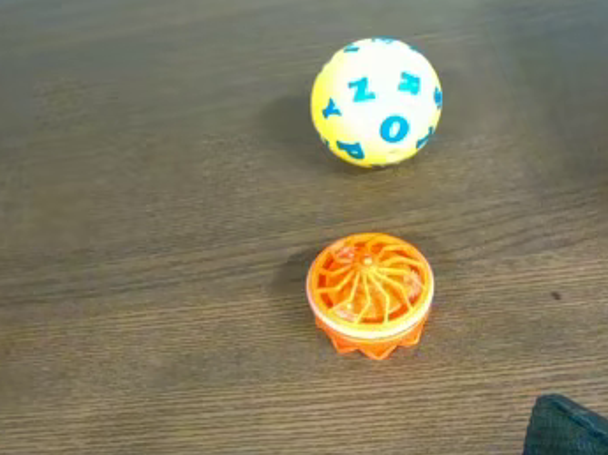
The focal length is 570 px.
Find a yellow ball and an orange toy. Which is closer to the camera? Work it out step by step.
Yellow ball: pixel (378, 94), depth: about 26.6 cm
Orange toy: pixel (370, 281), depth: about 23.0 cm
Comparison: 23.0 < 26.6
Closer: orange toy
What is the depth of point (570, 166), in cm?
28.7
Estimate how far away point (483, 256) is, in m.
0.26
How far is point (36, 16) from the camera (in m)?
0.53
